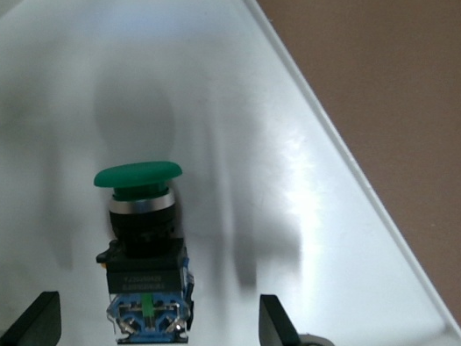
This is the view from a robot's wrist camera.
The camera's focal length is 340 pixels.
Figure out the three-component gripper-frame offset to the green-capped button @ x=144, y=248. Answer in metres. left by 0.007, up by 0.031, back by 0.011
